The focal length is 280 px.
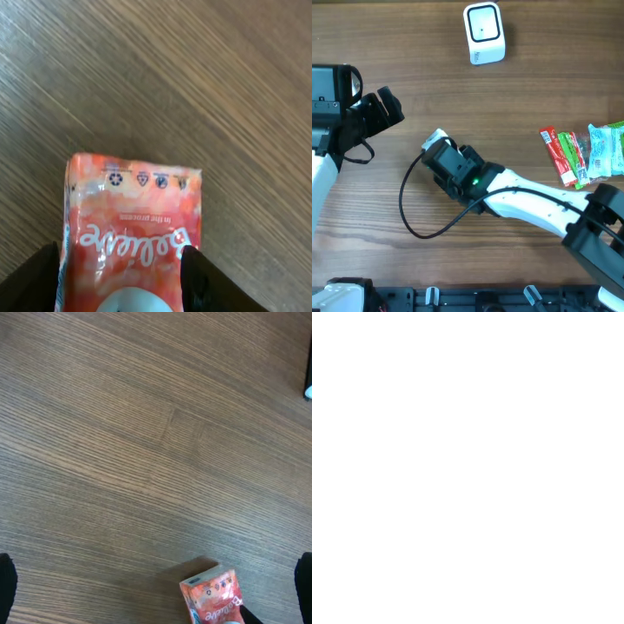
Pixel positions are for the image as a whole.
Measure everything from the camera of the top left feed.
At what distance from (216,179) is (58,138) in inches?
3.14

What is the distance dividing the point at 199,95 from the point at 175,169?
0.059 m

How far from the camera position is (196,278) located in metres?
0.078

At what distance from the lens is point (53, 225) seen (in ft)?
0.387

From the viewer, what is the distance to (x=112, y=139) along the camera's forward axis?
0.430ft

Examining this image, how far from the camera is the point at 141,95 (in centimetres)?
13.9

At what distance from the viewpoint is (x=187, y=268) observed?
3.43 inches

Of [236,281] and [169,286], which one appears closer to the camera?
[169,286]

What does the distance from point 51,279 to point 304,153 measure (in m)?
0.145

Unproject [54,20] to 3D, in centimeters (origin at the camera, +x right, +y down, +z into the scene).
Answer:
(-4.8, -6.5, 12.9)

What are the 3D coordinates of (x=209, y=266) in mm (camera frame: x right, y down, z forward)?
(14, 30, 78)

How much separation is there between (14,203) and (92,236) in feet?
0.154

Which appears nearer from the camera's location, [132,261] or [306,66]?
[132,261]

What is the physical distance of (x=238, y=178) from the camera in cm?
15.0

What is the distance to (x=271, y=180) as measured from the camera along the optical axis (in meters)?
0.156

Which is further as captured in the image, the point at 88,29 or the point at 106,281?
the point at 88,29

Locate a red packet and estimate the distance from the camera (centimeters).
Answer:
[131, 226], 9.4 centimeters

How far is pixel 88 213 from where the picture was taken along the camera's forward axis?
0.297 feet
